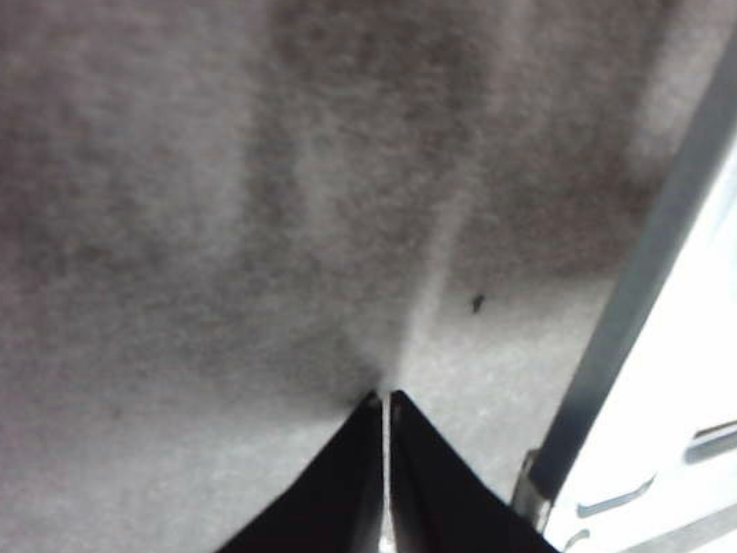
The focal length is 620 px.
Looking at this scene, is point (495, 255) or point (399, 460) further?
point (495, 255)

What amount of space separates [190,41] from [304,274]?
4.1 cm

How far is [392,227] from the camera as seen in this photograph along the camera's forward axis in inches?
4.18

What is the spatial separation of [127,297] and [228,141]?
1.09 inches

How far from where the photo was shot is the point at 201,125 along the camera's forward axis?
83 mm

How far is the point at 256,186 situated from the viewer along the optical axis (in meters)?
0.091

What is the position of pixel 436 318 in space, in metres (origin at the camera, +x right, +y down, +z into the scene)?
(0.014, 0.008, 0.124)

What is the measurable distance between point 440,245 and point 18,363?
0.069 meters

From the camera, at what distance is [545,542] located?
7.2 centimetres

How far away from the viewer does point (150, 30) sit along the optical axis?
7.4 cm

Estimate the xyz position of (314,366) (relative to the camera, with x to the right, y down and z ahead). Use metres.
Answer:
(-0.010, 0.017, 0.116)

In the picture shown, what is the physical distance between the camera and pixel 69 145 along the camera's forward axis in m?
0.077

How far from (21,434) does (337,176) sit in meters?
0.062

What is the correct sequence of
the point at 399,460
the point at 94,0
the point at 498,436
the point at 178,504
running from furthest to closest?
the point at 498,436 > the point at 178,504 > the point at 399,460 > the point at 94,0

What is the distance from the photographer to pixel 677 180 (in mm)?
76

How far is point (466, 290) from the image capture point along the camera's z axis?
0.403 ft

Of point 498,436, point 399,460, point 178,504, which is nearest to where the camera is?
point 399,460

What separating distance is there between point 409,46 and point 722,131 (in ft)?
0.141

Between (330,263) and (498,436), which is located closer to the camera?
(330,263)

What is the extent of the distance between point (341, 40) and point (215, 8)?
1.7 cm

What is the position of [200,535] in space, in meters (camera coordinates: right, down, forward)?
(-0.034, 0.052, 0.129)

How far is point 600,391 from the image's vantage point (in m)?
0.087

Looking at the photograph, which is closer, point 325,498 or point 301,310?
point 325,498
